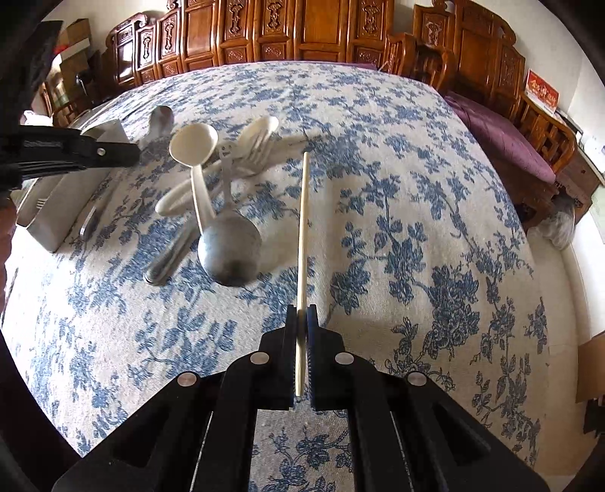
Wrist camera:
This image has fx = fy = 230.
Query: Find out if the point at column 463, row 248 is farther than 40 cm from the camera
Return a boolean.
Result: False
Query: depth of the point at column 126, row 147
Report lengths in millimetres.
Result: 125 mm.
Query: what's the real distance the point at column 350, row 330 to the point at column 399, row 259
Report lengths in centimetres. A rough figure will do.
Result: 6 cm.
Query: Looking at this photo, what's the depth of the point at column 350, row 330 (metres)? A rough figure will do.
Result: 0.13 m.
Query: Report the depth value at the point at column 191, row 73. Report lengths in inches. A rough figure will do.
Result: 19 in.
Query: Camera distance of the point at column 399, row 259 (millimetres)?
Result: 156 mm.
